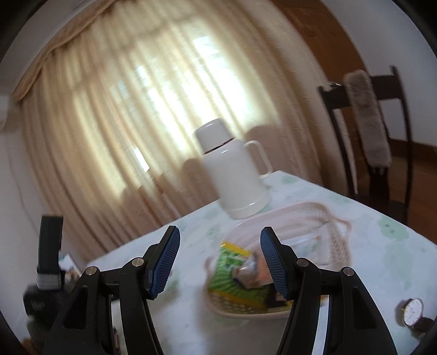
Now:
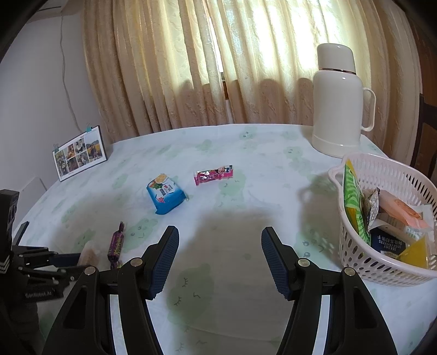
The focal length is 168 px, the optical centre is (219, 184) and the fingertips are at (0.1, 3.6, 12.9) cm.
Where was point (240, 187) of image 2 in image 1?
[177, 280]
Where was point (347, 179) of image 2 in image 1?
[219, 261]
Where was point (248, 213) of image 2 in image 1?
[184, 298]
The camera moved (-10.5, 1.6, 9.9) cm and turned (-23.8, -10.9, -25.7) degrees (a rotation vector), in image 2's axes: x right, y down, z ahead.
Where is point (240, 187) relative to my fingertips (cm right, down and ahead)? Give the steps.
In image 1: (177, 280)
Lens distortion: too large to triangulate
Estimated depth: about 26.4 cm
Right of the camera = (x - centre x) * depth / focal length = (240 - 219) * 26.4 / 168 = 3.3 cm
Down from the camera = (y - centre y) * depth / focal length = (187 - 184) * 26.4 / 168 = 0.5 cm
Offset = (right, down, depth) - fingertips = (3.3, 0.5, 26.4) - (0.1, 3.6, 12.9) = (3.2, -3.1, 13.5) cm
Would the fingertips close on that exact spot? no
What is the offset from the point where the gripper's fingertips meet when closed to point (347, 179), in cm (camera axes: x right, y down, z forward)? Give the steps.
In image 1: (219, 261)
Lens distortion: too large to triangulate
Estimated depth: about 12.4 cm
Right of the camera: about 12.1 cm
Down from the camera: about -0.5 cm
Offset = (right, down, depth) - fingertips = (12.1, -0.5, 12.4) - (0.1, 3.6, 12.9) = (12.0, -4.1, -0.5) cm
Would the fingertips close on that exact spot? no
